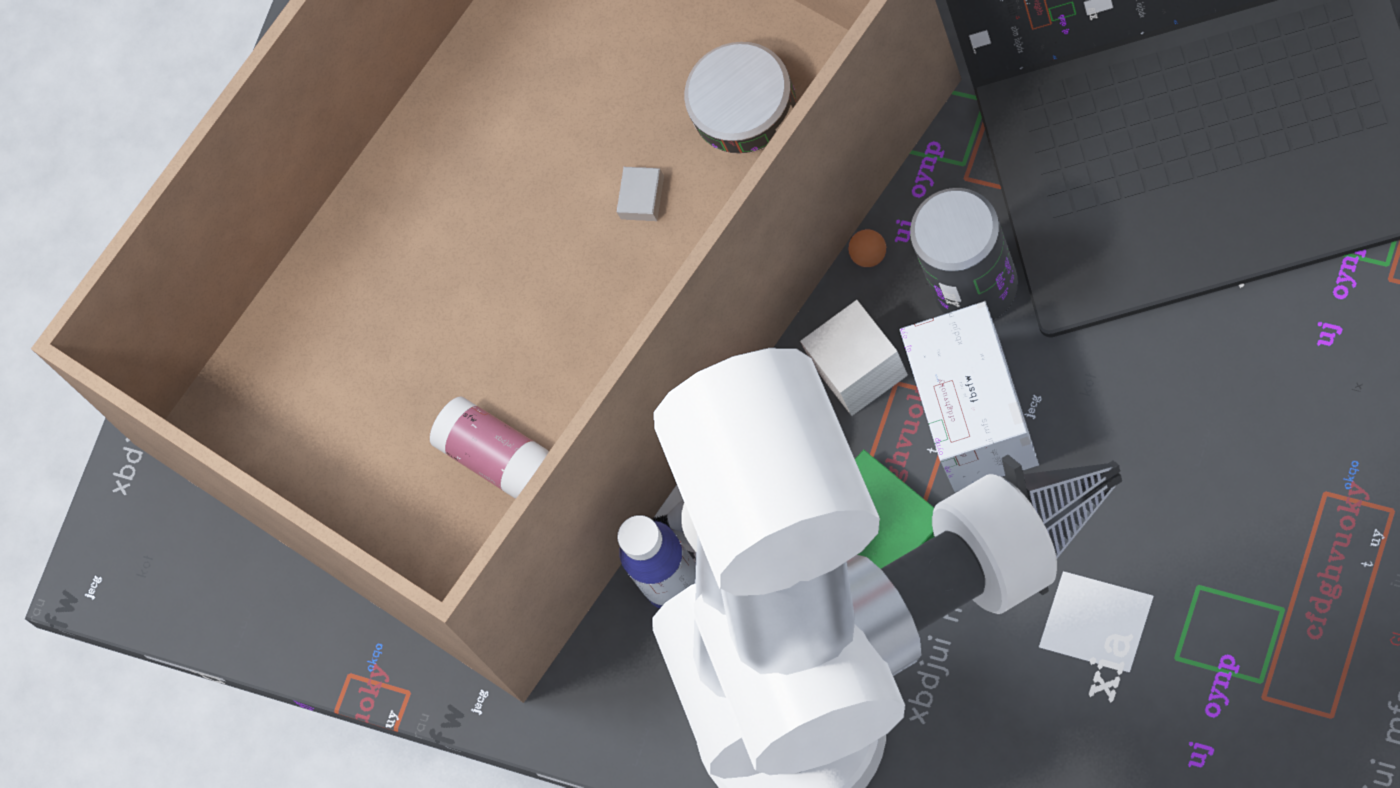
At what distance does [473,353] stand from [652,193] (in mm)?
190

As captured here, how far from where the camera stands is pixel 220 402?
9.376 ft

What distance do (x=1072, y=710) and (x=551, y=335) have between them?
1.691ft

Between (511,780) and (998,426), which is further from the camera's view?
(511,780)

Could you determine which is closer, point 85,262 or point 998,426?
point 998,426

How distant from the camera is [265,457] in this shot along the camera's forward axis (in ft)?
9.295

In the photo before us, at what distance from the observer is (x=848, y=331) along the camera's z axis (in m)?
2.712

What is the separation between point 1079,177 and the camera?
9.051ft

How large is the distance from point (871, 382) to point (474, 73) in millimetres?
447

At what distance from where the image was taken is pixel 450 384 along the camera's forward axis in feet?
9.256

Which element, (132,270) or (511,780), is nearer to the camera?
(132,270)

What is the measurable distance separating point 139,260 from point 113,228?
121.9 centimetres

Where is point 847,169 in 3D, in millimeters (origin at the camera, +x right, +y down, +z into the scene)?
(112, -171, 2718)

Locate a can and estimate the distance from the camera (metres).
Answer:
(964,252), 2.639 metres

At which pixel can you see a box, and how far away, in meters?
(968,395), 2.648 meters

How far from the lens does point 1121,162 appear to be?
2.756 meters

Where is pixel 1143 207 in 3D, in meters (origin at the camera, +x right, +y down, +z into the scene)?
(0.340, -0.143, 2.740)

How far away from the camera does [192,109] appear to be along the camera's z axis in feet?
12.905

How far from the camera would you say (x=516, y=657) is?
2.663m
